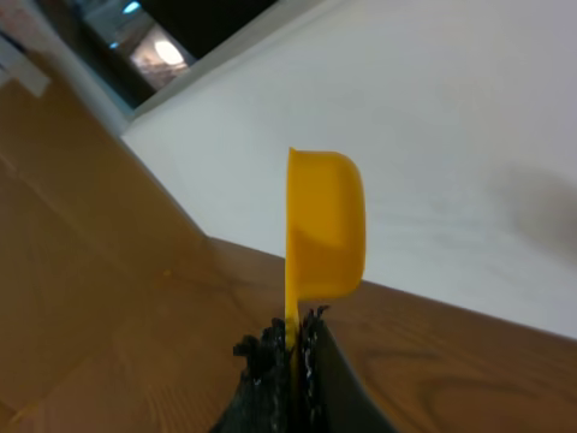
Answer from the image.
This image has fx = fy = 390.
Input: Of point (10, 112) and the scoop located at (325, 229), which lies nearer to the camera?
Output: the scoop located at (325, 229)
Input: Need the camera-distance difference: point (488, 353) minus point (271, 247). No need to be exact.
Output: -0.38 meters
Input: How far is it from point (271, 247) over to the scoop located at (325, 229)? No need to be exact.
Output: 0.68 meters
